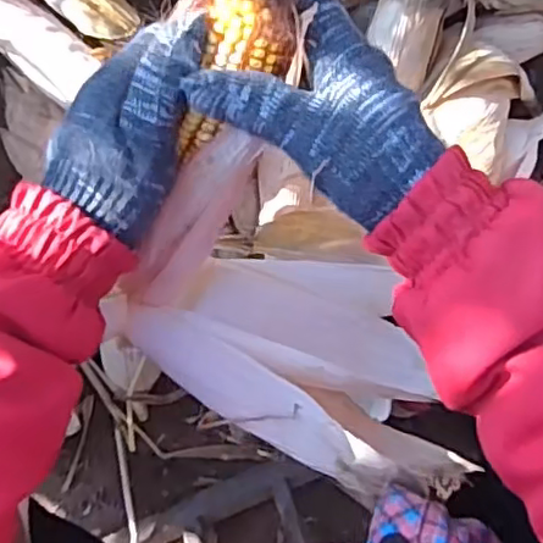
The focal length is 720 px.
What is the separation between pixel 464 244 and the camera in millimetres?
315

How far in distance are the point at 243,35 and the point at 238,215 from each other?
40.6 centimetres

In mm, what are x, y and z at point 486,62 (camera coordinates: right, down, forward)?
(198, -193, 633)

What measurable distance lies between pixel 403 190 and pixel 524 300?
0.225 ft

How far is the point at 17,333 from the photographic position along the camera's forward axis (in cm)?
30.7

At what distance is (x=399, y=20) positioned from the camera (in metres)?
0.608

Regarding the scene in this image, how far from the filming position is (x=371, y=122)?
31.4cm

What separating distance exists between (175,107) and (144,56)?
1.11 inches

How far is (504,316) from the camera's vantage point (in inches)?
11.83

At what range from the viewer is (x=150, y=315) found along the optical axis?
41.2cm

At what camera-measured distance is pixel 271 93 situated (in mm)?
316

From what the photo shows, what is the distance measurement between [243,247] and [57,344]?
1.001 feet

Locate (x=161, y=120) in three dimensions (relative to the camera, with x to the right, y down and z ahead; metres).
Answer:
(-0.050, -0.070, 0.324)

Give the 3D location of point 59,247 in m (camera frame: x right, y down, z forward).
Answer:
(-0.093, -0.012, 0.322)

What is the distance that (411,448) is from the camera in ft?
1.446

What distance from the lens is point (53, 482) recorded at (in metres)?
0.802

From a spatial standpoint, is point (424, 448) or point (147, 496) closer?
point (424, 448)

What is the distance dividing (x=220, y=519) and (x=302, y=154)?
1.876 ft

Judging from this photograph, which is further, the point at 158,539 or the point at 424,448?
the point at 158,539

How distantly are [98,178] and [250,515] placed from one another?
563 mm
